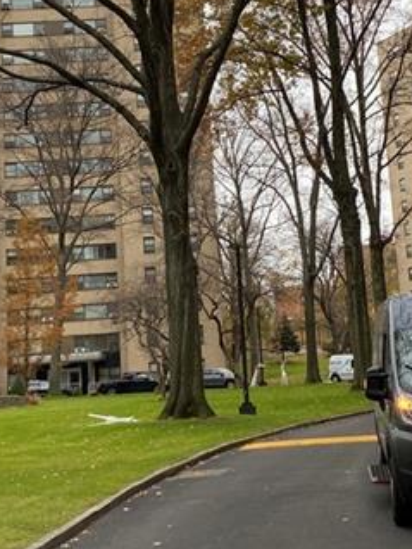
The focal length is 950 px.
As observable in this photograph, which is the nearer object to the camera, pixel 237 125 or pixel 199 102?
pixel 199 102

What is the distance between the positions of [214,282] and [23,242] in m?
12.7

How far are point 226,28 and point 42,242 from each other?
38.1 meters

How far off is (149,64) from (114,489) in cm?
1309

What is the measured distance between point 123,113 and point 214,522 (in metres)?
15.9

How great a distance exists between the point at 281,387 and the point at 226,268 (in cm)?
1947

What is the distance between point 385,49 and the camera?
32871 mm

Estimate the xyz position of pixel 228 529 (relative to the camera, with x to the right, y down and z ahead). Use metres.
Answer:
(0.23, 2.59, 9.99)

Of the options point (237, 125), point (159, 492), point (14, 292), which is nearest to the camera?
point (159, 492)

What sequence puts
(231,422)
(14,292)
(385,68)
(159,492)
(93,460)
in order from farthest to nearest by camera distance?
(14,292) → (385,68) → (231,422) → (93,460) → (159,492)

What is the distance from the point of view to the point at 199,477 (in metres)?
14.6

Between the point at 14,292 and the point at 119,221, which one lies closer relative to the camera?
the point at 14,292

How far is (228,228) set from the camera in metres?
49.2

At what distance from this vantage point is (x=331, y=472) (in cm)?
1385

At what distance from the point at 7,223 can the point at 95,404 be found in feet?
126

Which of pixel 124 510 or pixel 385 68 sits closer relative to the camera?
pixel 124 510

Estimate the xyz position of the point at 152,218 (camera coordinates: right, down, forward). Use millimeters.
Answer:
(-4335, -4622, 76965)

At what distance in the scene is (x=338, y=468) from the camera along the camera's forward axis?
46.6 feet

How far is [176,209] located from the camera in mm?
24288

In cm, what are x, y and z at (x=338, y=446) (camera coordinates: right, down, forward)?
(244, 312, 1767)

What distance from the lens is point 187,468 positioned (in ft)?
52.0

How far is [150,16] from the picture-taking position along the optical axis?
24.1 metres

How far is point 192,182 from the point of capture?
46.4 m
